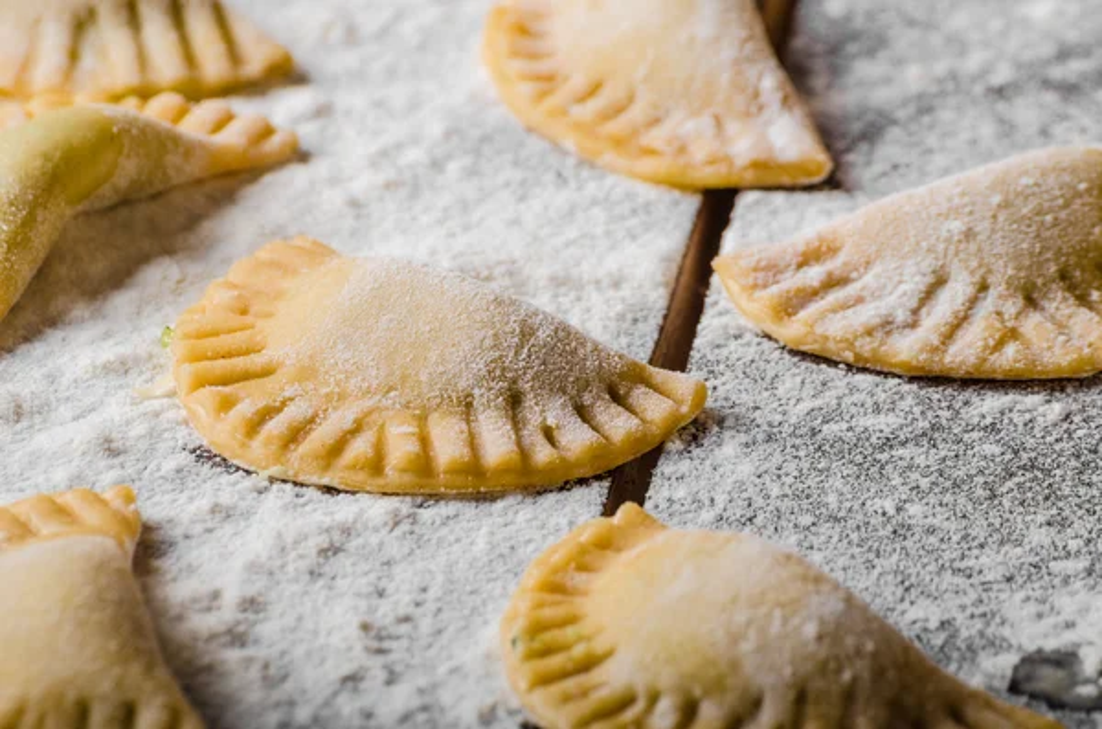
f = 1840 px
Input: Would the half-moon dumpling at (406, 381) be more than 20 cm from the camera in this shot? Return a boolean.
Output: true
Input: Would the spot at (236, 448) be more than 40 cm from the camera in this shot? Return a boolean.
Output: false
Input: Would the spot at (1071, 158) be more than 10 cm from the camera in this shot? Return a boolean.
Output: true
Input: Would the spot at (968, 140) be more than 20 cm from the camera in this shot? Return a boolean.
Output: true
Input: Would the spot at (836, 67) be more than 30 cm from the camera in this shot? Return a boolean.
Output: true
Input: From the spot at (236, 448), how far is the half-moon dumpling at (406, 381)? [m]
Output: 0.028
